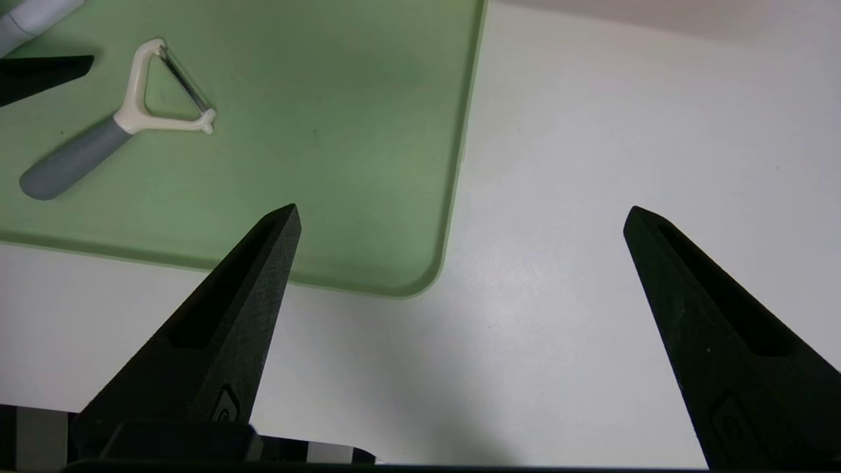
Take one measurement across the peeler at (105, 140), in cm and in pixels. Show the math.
Actual span ≈ 13.7 cm
Edges: (29, 196), (187, 80)
Span in pixels = √((187 - 29)² + (196 - 80)²) = 196 px
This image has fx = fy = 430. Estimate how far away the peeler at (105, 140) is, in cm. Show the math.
Distance = focal length × actual span / span in pixels = 430 × 13.7 / 196 = 30.1 cm
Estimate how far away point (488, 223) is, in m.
0.334
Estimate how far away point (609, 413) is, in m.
0.366
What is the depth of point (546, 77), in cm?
31.6
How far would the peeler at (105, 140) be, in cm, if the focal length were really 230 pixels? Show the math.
Distance = focal length × actual span / span in pixels = 230 × 13.7 / 196 = 16.1 cm
